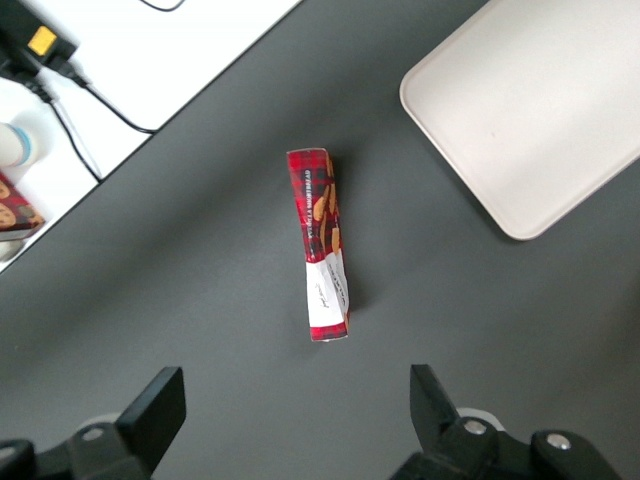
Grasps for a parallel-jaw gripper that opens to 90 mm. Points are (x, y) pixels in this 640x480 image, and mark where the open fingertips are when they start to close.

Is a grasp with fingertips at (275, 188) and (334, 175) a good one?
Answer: No

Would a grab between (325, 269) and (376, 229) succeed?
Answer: No

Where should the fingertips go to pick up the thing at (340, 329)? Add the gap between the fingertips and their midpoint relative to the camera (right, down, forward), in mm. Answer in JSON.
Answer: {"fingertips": [[292, 266], [341, 224]], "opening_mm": 73, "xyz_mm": [-7, 1, 439]}

